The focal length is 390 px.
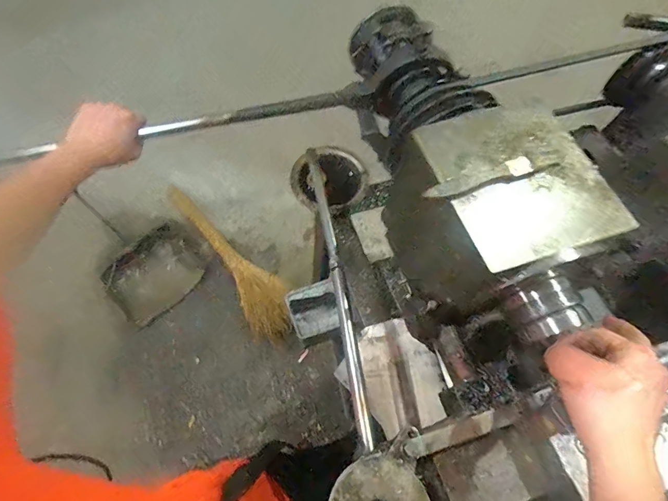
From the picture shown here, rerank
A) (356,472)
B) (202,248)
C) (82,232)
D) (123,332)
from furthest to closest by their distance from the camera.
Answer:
1. (202,248)
2. (123,332)
3. (82,232)
4. (356,472)

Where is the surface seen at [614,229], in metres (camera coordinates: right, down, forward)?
(0.261, -0.020, 0.388)

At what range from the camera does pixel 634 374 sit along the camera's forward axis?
0.317 meters

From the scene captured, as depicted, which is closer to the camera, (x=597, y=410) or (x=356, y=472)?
(x=597, y=410)

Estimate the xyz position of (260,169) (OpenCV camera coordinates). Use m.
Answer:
(-0.308, -0.334, 1.599)

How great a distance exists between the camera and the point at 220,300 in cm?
135.2

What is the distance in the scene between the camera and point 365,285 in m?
0.694

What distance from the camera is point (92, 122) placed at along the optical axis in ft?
1.565

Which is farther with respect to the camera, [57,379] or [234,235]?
[234,235]

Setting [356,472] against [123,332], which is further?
[123,332]

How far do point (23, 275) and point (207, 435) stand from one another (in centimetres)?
71.6

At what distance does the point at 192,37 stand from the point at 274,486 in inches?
28.37

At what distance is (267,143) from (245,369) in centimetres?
84.9

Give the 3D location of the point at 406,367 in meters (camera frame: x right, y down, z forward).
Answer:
(0.107, 0.175, 0.596)

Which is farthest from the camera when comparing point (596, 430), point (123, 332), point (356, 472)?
point (123, 332)

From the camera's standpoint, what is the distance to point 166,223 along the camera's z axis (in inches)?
54.40

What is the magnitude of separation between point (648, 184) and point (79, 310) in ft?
4.562

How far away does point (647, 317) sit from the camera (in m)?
0.543

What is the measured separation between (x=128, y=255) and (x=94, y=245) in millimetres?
151

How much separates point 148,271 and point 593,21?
139.4 centimetres

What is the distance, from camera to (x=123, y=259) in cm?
131.3

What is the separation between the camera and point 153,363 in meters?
1.259

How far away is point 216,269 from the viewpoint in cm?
138.7
